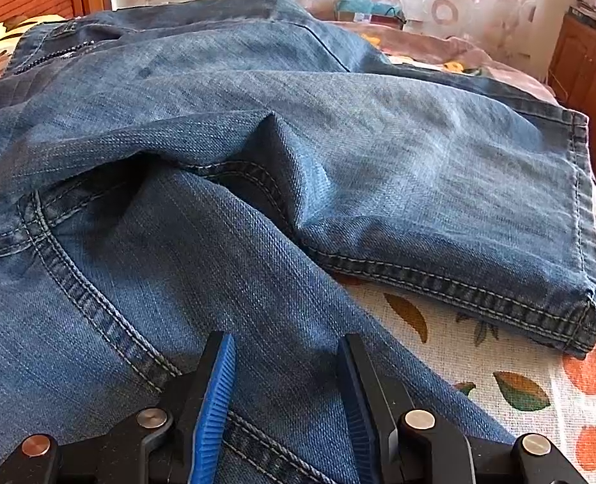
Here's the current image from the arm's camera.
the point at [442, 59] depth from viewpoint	1.085 m
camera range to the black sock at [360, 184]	not visible
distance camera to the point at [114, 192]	0.179 m
